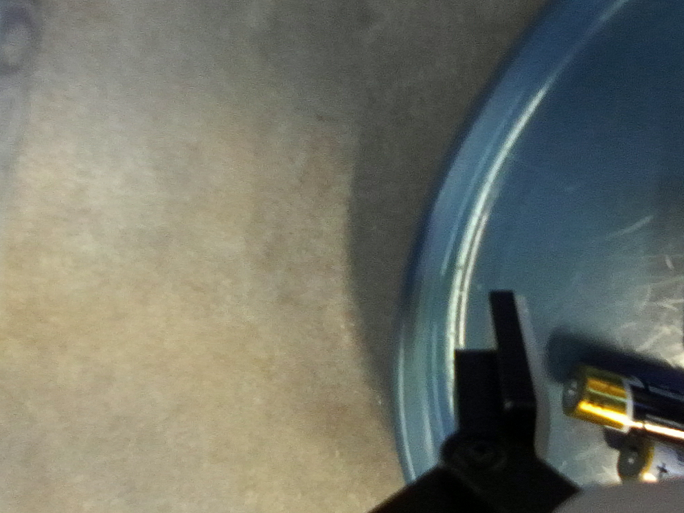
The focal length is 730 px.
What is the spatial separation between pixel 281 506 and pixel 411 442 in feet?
0.195

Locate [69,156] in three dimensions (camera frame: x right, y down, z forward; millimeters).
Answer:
(-60, -22, 172)

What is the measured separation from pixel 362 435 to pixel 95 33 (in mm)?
115

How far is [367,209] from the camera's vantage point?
0.553 feet

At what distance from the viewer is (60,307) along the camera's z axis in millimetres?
188

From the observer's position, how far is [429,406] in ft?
0.545

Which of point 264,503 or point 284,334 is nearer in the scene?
point 284,334

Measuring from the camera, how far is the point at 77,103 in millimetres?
167

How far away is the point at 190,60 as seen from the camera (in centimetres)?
16.0

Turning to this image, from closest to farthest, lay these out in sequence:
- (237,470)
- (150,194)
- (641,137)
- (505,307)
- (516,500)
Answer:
(516,500) < (505,307) < (641,137) < (150,194) < (237,470)

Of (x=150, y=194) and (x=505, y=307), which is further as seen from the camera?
(x=150, y=194)

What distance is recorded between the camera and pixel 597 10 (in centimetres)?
14.2

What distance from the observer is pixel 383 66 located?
155 millimetres

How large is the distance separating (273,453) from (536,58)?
0.123m

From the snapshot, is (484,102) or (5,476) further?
(5,476)

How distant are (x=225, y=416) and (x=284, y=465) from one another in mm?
22

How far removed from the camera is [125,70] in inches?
6.41

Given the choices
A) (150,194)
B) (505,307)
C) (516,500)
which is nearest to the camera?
(516,500)

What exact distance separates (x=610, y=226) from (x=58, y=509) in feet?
0.563

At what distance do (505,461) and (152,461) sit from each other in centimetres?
13.1

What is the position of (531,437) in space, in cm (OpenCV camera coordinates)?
(2.9, 2.8, 10.8)

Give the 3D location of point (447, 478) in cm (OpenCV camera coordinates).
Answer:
(1.5, 3.2, 10.1)

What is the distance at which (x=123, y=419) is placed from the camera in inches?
7.86
